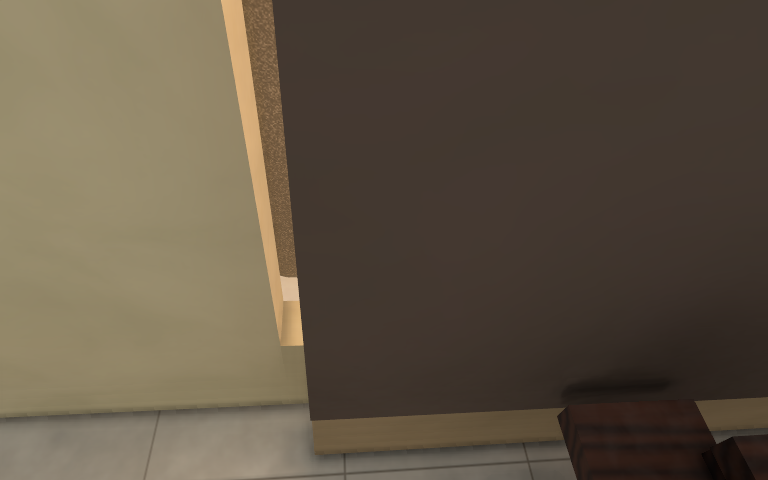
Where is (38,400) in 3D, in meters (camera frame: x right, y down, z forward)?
(-0.865, 0.402, 1.162)

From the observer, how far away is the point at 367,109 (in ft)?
1.279

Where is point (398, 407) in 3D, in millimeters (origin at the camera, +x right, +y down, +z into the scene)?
(29, 336, 930)

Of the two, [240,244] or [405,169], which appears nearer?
[405,169]

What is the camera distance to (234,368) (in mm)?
1115

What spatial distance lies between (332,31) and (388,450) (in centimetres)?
116.9

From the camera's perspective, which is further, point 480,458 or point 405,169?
point 480,458

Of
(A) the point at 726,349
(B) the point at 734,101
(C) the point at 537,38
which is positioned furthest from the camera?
(A) the point at 726,349

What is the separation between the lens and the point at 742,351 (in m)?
0.854

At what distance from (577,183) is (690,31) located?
16.2 centimetres

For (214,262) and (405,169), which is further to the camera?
(214,262)

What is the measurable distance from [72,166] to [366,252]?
419 millimetres

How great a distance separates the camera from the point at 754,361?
89.7cm

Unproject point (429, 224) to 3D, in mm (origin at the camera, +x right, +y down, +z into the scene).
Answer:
(50, -17, 509)

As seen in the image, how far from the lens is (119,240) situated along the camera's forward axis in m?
0.737

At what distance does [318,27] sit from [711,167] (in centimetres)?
41.7

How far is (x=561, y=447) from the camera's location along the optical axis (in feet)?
4.277

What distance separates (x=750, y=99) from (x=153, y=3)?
57.6 centimetres

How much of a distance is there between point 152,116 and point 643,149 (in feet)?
1.816

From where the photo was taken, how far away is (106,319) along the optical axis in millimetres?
907

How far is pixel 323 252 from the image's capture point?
0.532 m

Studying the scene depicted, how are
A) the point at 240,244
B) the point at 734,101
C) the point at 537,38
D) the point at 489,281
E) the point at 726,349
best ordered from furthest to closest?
the point at 726,349 > the point at 240,244 > the point at 489,281 > the point at 734,101 > the point at 537,38

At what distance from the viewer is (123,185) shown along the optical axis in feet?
2.137
